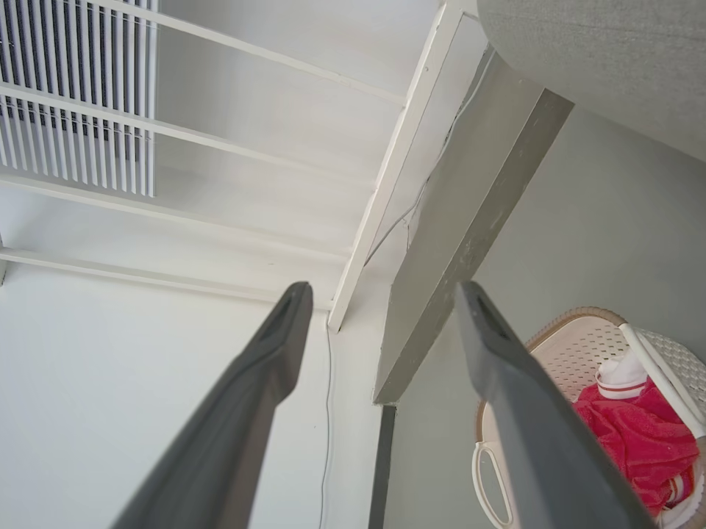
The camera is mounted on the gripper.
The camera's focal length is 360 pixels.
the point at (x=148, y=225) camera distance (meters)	0.98
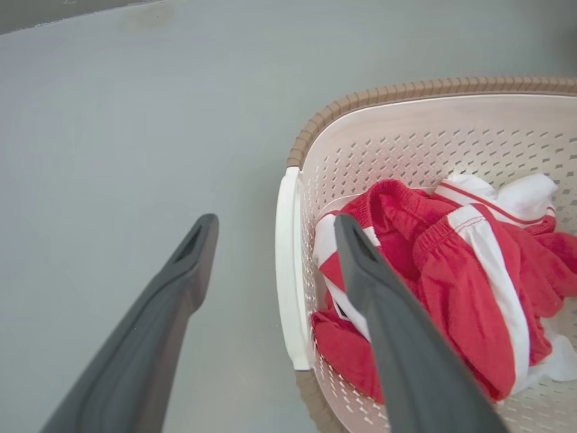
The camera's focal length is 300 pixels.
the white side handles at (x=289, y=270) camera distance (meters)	0.16
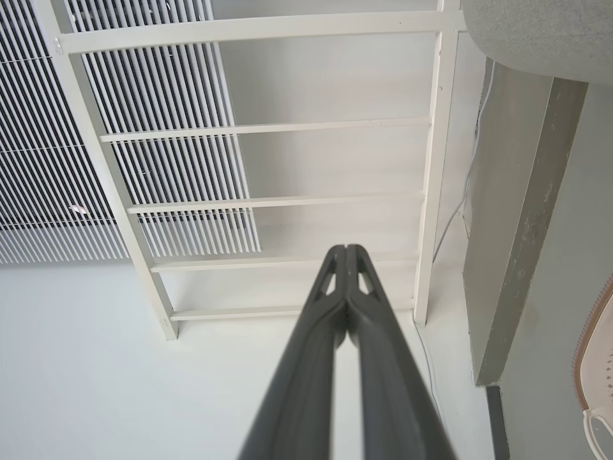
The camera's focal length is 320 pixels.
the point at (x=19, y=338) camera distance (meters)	1.16
